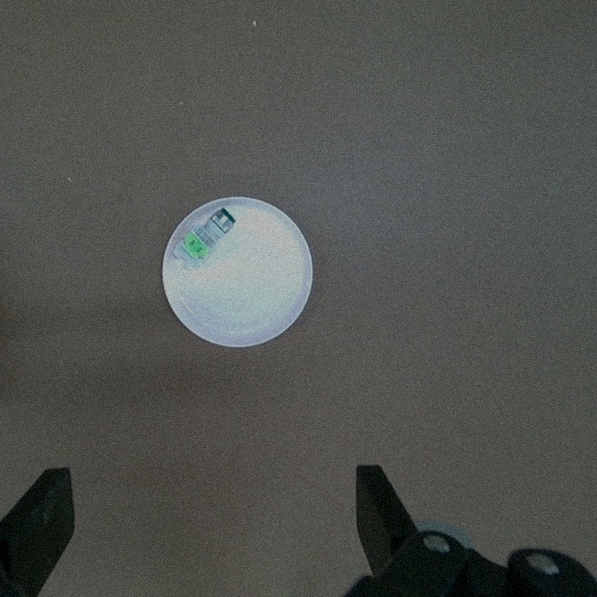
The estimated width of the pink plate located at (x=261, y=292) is 7.3 inches.
